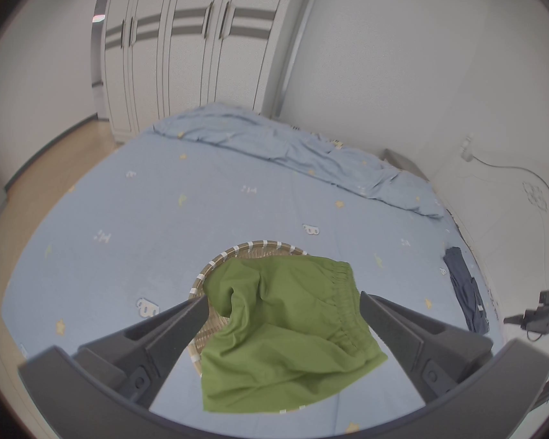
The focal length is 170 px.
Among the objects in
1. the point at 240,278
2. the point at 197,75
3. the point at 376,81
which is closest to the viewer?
the point at 240,278

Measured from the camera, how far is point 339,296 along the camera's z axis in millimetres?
244

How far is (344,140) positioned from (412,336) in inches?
69.12

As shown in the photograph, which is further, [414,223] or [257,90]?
[257,90]

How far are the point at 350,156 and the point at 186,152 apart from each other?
76.5cm

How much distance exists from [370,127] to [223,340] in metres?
1.802

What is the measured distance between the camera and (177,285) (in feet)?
0.962

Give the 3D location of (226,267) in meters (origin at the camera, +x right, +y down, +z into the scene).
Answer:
(-0.078, 0.076, 0.258)

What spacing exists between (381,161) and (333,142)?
326mm

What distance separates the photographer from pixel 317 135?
976 millimetres

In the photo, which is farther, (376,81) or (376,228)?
(376,81)

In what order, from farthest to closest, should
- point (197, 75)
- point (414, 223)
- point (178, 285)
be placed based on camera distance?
point (197, 75) > point (414, 223) > point (178, 285)

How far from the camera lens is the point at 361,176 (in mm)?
673

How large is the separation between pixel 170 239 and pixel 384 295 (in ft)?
1.812

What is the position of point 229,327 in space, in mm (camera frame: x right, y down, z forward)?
(-57, 134, 183)

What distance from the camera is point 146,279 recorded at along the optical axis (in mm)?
282

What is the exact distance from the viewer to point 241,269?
25.6cm

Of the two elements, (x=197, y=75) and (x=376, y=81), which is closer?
(x=197, y=75)

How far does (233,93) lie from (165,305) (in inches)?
46.59

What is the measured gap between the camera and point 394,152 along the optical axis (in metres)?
1.368

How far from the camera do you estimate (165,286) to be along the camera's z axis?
0.934 feet

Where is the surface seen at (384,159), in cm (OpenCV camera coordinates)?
(112.6, -61.6, 145.5)

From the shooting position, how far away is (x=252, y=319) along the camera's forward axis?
0.658 feet
